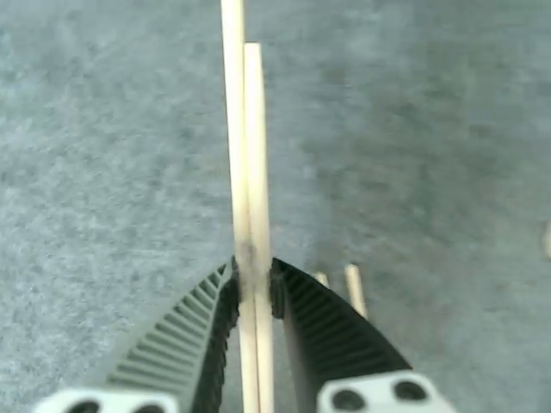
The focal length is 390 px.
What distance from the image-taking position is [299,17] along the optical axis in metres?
0.181

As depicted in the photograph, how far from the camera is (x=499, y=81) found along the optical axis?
0.649 ft

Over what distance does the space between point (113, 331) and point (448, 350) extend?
0.201m

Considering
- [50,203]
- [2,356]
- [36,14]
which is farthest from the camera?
[2,356]

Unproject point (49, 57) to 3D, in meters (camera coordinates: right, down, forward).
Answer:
(-0.102, -0.068, 0.177)

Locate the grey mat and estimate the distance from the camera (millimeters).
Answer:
(430,129), 202 millimeters

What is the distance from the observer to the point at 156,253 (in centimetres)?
20.8

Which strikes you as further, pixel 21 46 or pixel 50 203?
pixel 50 203

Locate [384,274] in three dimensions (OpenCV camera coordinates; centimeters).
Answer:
(6.3, 3.8, 22.3)

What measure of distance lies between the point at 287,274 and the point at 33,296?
0.162 metres

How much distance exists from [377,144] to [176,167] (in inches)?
4.07

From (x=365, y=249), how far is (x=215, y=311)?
134mm

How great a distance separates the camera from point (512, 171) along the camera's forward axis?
0.212 metres

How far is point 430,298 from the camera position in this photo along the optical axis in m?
0.230

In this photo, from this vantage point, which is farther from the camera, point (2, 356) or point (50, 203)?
point (2, 356)

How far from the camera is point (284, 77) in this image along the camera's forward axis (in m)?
0.188

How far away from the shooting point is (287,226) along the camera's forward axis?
0.689 ft

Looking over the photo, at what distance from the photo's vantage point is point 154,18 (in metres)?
0.176
